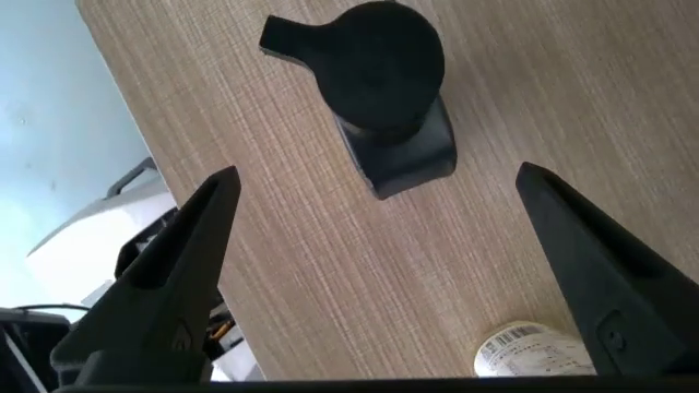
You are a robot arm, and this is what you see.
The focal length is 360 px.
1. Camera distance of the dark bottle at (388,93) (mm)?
Around 85 mm
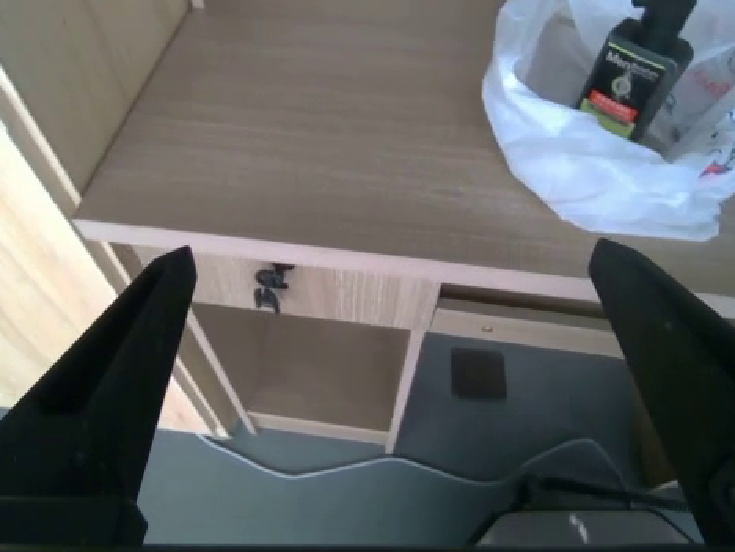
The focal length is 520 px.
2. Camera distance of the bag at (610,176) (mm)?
Around 396 mm
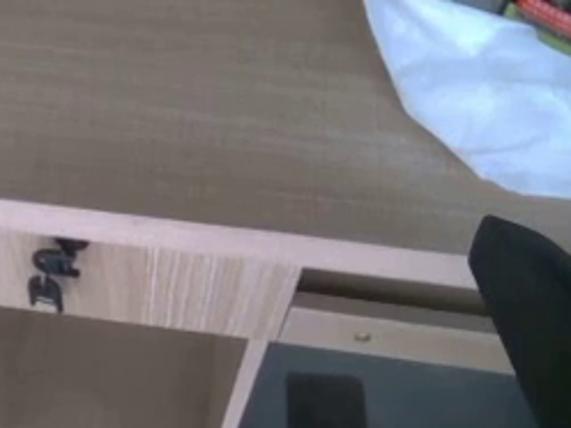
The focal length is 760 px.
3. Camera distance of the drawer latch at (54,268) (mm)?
Around 450 mm
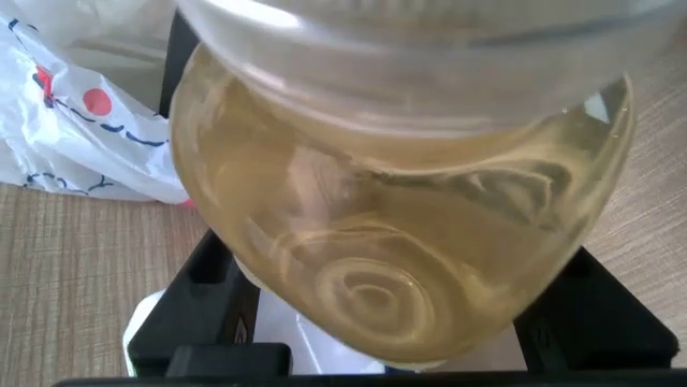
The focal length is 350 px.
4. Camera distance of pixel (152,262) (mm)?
Around 211 mm
